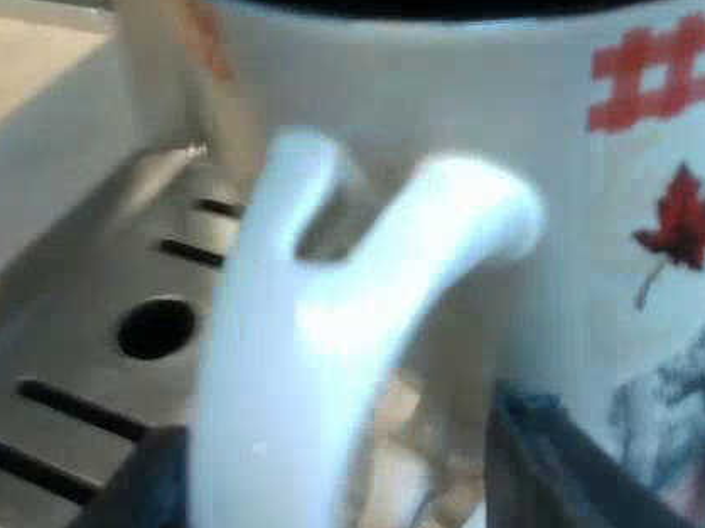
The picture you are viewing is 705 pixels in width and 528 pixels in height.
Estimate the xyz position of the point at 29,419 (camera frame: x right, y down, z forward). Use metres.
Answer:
(-0.062, 0.030, 0.199)

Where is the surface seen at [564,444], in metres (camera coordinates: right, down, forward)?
(0.022, 0.019, 0.109)

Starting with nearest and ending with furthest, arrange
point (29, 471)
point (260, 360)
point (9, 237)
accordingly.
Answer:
point (260, 360) → point (29, 471) → point (9, 237)

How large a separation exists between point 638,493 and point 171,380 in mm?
124

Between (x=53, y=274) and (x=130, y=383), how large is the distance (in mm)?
47

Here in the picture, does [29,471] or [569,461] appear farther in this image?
[29,471]

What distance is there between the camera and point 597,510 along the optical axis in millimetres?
95

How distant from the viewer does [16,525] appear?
0.178 m

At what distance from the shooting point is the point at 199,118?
0.893ft

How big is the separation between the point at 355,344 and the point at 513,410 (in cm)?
3.7

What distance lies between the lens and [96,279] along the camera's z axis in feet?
0.770

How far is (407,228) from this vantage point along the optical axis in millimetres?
97

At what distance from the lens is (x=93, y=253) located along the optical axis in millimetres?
244

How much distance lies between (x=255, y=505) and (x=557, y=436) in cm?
3.5

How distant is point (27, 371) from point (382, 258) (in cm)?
13.6

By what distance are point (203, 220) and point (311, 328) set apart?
0.526 feet

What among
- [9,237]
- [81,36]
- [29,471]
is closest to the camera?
[29,471]

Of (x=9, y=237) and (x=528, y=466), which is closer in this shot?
(x=528, y=466)

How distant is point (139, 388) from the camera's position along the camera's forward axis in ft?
0.667

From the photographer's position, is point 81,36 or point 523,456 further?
point 81,36

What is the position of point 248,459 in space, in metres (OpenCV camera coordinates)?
(-0.010, 0.019, 0.097)

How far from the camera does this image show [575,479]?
0.331 ft

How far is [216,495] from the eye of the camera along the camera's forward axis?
100mm
